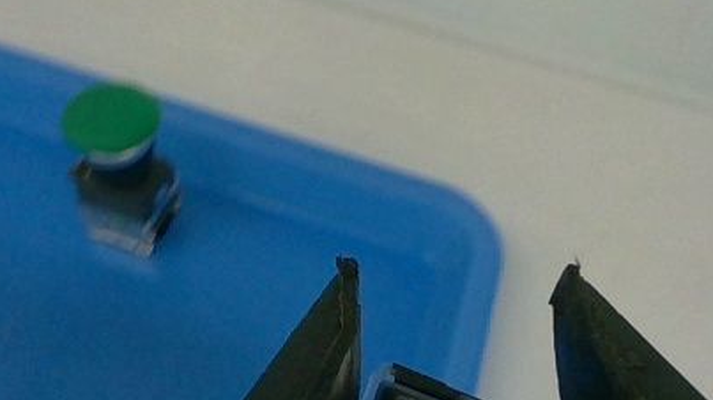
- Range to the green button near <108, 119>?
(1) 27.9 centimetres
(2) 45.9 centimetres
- 1
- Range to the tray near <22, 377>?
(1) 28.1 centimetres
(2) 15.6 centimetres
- 1
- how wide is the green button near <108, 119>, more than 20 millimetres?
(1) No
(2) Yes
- 2
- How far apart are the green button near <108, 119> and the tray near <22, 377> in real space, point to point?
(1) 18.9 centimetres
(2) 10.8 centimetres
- 2
